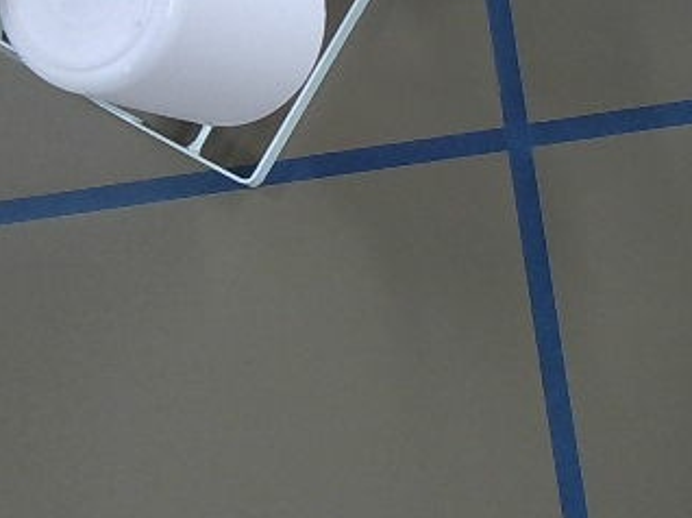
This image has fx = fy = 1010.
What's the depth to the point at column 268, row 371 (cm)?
42.6 cm
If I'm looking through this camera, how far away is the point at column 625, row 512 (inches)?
15.8 in
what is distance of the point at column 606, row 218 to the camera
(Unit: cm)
40.7 cm
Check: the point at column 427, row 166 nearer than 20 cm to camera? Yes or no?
No
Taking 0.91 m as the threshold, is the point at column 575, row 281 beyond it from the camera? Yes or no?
No
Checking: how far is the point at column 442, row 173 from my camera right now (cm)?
41.8 cm
